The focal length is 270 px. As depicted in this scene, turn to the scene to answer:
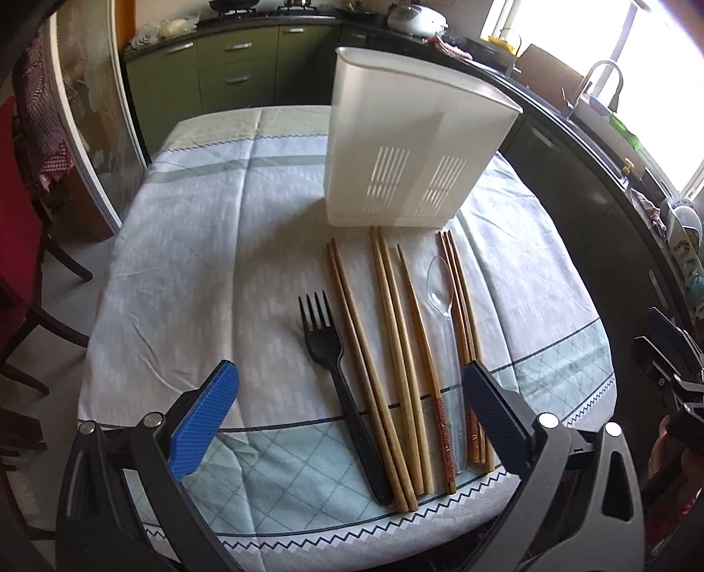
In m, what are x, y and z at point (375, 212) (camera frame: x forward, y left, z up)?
(0.244, -0.024, 0.070)

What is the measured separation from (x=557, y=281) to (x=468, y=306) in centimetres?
17.6

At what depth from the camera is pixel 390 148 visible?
0.178m

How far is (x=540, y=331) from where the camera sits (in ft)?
0.785

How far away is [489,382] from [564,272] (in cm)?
33.5

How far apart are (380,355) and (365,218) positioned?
4.98 inches

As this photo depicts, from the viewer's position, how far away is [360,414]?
17.9 cm

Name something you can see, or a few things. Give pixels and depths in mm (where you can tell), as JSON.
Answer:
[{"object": "black plastic fork", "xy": [335, 374], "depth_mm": 188}, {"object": "white plastic utensil holder", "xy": [409, 145], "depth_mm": 177}, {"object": "clear plastic spoon", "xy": [445, 317]}]

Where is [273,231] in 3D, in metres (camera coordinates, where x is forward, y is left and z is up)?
(0.243, 0.072, 0.054)

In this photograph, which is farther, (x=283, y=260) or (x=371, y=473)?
(x=283, y=260)

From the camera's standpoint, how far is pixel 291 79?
4.283 feet

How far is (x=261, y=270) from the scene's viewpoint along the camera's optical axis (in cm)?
22.2

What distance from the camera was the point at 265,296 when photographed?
0.211m

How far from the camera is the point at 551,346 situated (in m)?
0.233

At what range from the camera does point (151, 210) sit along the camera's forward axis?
234 millimetres

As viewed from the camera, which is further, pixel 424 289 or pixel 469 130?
pixel 424 289

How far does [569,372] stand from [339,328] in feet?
0.867

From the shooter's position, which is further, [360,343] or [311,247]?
[311,247]
